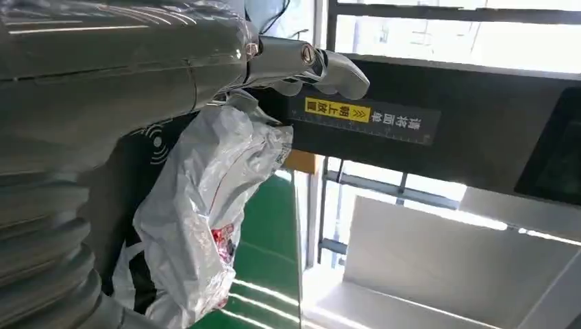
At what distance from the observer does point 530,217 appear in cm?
204.2

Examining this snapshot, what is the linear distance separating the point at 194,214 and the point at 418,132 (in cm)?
27.6

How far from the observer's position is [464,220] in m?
2.252

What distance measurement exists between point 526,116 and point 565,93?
36 mm

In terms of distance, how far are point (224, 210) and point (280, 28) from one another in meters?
0.392

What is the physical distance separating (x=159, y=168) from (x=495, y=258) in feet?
8.686

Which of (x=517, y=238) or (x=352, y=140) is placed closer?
(x=352, y=140)

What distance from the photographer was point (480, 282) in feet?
7.683

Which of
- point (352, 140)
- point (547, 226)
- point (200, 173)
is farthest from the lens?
point (547, 226)

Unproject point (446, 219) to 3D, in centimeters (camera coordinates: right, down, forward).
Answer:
(119.6, 42.6, 231.7)

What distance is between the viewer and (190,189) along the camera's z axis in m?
0.285

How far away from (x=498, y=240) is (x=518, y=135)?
234.5 centimetres

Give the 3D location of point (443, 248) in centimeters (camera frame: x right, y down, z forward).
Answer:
(121.6, 67.7, 239.7)

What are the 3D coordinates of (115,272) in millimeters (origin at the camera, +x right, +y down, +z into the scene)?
(-184, 108, 296)

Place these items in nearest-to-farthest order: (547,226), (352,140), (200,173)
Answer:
(200,173), (352,140), (547,226)

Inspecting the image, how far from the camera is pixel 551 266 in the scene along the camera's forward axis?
6.814ft

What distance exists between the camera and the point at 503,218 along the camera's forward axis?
2127 millimetres

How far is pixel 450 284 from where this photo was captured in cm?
246.1

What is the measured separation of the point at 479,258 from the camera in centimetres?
228.9

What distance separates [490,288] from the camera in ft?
7.609

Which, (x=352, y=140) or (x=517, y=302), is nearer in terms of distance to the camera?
(x=352, y=140)

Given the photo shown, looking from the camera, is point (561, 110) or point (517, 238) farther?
point (517, 238)

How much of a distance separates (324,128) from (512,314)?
9.252ft
